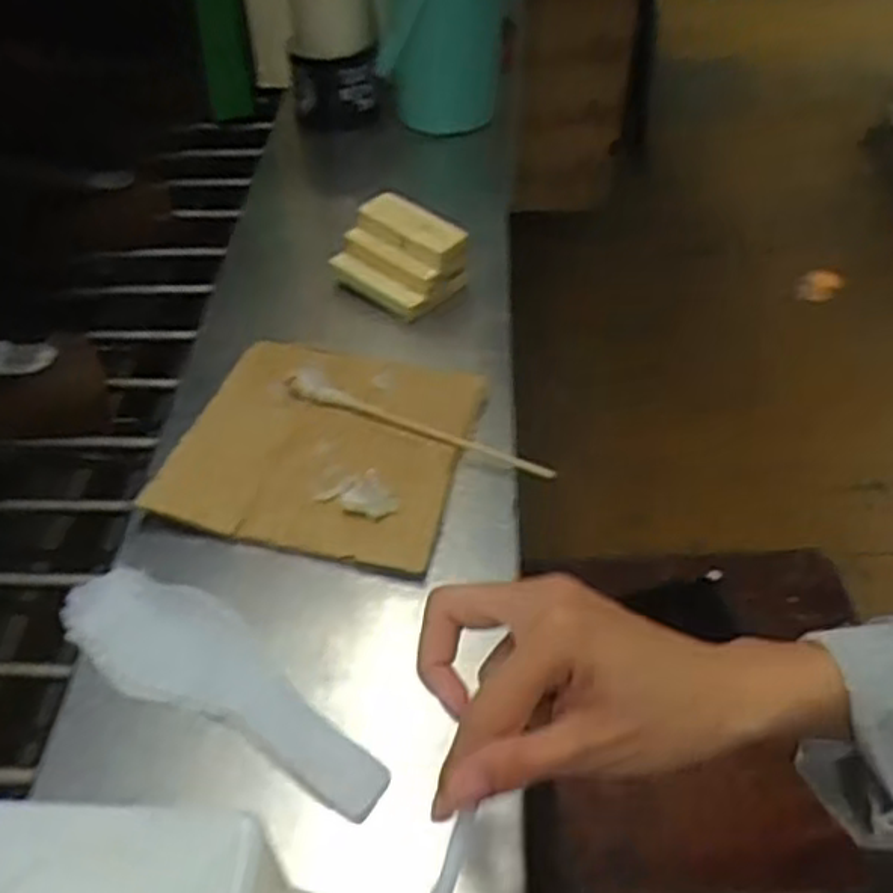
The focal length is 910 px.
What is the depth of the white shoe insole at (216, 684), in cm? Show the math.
Edges: (67, 595), (390, 775)
Physical size ≈ 19.1 cm
Size in the image = √((390 − 67)² + (775 − 595)²) = 370 px
Depth = focal length × physical size ÷ size in the image = 910 × 19.1 ÷ 370 = 47.0 cm
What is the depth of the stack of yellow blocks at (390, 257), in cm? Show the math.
Edges: (350, 228), (460, 289)
Physical size ≈ 9.8 cm
Size in the image = √((460 − 350)² + (289 − 228)²) = 126 px
Depth = focal length × physical size ÷ size in the image = 910 × 9.8 ÷ 126 = 70.8 cm
